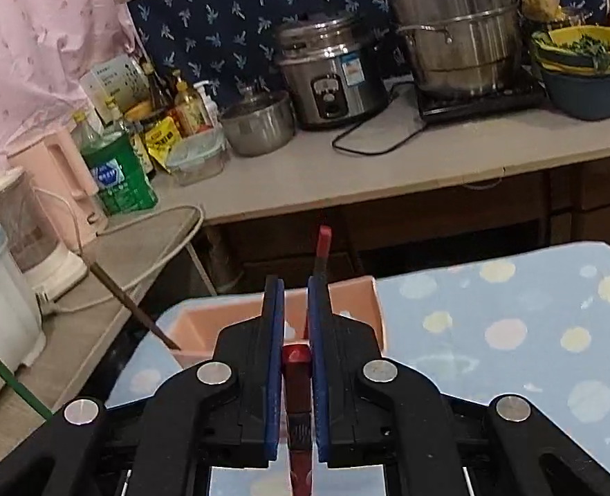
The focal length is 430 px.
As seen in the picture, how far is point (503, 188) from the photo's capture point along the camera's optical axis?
77.4 cm

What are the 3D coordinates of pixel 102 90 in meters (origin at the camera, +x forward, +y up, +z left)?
(1.083, 0.440, 0.592)

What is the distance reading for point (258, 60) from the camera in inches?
48.02

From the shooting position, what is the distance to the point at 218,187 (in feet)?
3.05

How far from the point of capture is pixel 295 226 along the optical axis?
93.5cm

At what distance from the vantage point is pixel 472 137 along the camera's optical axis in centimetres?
76.0

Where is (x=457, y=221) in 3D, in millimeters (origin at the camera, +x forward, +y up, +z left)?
(839, 49, -311)

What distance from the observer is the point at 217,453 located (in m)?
0.07

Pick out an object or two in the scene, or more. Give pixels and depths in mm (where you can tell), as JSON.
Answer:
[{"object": "red chopstick", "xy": [299, 466]}, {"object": "rice cooker", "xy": [330, 72], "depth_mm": 908}]

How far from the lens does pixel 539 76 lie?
31.08 inches

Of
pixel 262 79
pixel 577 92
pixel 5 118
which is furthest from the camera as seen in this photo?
pixel 262 79

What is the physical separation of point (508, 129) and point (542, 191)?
0.491 feet

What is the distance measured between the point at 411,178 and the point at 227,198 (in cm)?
37.3

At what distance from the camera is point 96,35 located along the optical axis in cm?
105.1

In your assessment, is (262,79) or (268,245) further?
(262,79)

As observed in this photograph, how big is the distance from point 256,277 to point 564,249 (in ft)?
2.36

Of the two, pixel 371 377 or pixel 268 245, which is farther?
pixel 268 245

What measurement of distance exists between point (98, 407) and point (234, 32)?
1.30m
